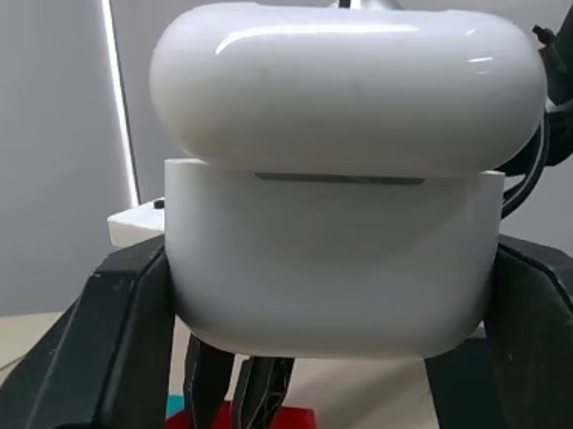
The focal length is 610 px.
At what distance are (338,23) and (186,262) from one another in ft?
0.13

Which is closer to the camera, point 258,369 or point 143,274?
point 143,274

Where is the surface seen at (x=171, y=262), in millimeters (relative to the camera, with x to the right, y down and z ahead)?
(-18, 7, 93)

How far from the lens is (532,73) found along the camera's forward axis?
0.07 meters

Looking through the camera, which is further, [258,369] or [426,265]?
[258,369]

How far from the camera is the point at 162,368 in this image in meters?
0.09

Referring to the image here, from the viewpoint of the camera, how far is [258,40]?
0.07 m

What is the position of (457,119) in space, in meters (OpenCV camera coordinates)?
(0.020, -0.012, 0.074)

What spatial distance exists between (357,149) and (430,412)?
31.3cm

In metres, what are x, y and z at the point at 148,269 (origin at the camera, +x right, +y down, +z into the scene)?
(-0.020, 0.008, 0.086)

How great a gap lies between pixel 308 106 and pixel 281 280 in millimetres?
27

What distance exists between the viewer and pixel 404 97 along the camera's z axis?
73 mm

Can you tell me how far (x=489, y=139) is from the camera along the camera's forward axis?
7.6 cm

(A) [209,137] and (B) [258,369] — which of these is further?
(B) [258,369]

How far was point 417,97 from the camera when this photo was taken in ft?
0.24

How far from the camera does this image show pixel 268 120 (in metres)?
0.07

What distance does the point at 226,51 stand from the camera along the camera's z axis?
0.07 metres

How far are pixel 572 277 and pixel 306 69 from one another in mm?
43

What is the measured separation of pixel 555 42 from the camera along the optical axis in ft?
1.25
